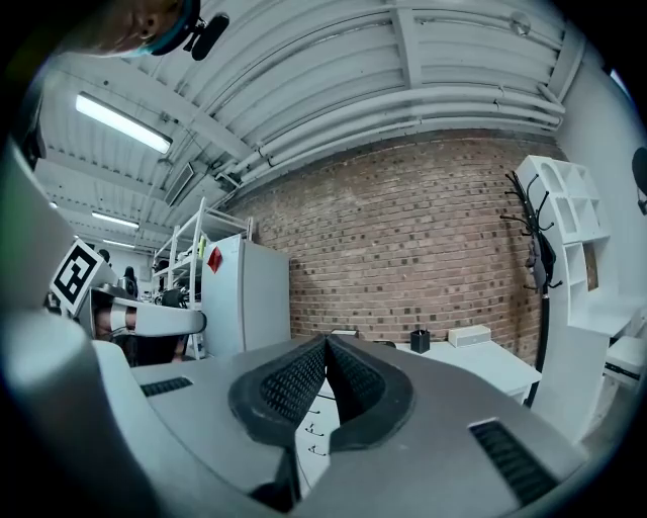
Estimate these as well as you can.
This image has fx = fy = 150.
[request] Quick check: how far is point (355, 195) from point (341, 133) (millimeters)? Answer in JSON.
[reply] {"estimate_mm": 608}
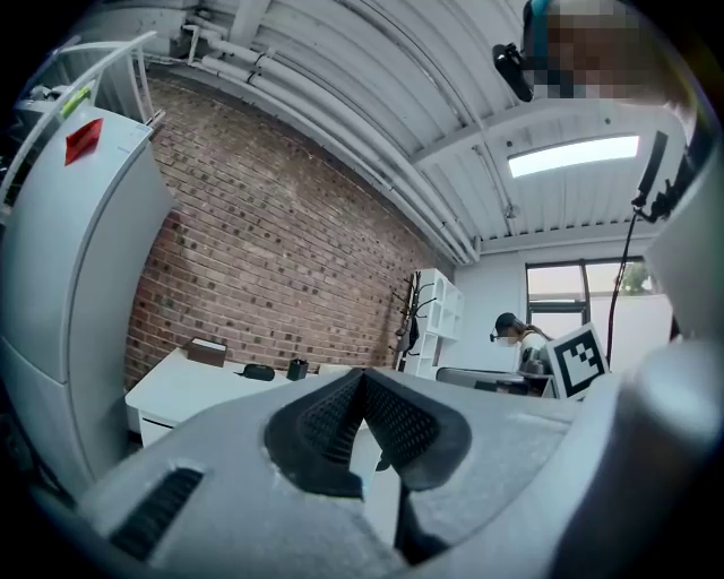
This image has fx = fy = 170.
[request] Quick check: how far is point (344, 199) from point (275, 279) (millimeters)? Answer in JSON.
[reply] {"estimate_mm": 902}
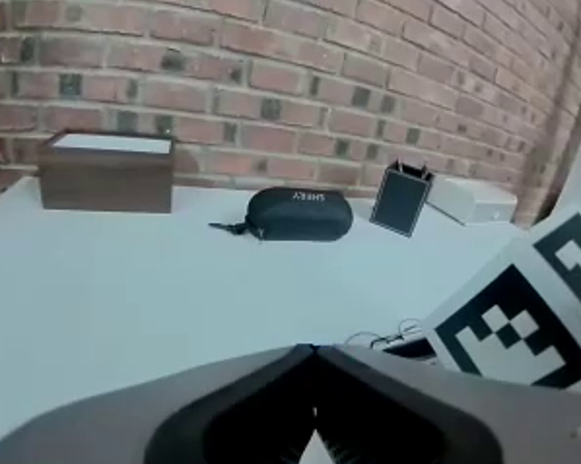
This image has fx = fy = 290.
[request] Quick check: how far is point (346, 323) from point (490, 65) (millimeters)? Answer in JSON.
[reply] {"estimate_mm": 815}
